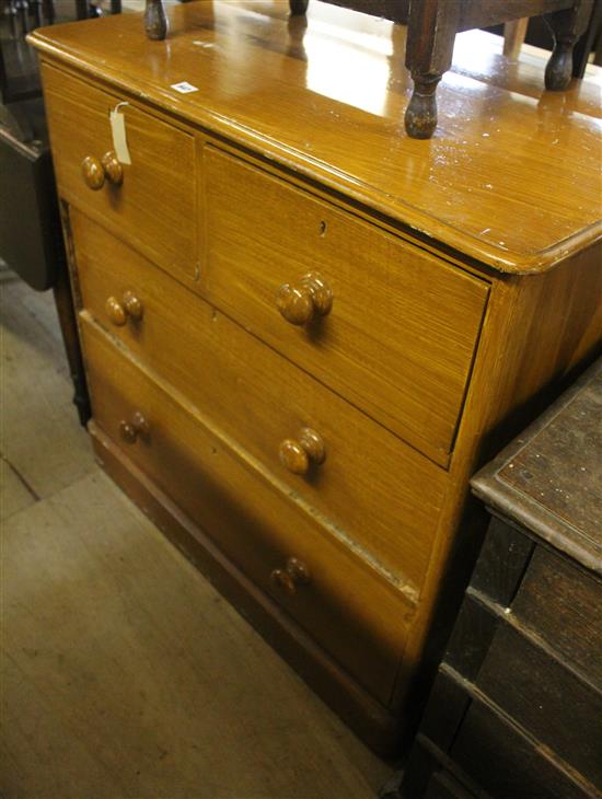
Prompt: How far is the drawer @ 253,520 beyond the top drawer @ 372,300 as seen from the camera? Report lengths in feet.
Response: Roughly 1.6 feet.

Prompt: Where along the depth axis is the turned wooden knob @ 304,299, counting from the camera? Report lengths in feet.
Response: Roughly 4.5 feet.

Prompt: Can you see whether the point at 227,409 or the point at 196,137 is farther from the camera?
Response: The point at 227,409.

